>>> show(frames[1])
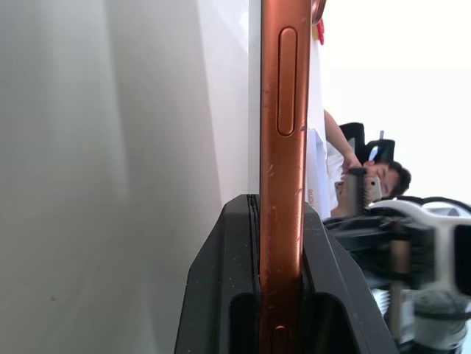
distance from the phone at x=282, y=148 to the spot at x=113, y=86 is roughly 73 mm
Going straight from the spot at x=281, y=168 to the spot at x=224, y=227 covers 23 mm.
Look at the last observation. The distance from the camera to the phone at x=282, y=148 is 62 mm.
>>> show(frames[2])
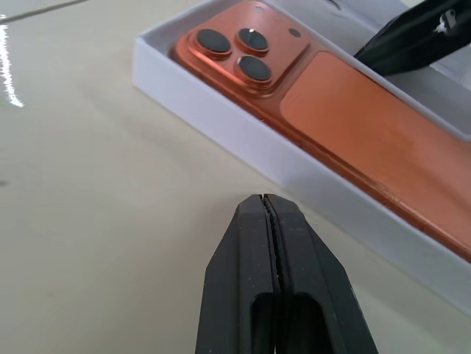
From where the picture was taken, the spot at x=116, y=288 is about 77 mm away.
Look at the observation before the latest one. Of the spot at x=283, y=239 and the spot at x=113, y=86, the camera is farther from the spot at x=113, y=86.
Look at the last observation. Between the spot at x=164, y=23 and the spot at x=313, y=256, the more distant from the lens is the spot at x=164, y=23.
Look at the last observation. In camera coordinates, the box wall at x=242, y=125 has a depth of 105 mm.
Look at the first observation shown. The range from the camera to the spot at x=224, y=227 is 75 mm.
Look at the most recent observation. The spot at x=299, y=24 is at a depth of 153 mm.
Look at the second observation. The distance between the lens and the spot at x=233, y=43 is 117 mm.
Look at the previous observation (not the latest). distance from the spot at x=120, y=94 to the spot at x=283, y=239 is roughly 81 mm
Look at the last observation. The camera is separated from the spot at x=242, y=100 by 104 mm.
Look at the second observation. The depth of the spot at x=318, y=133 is 107 mm.
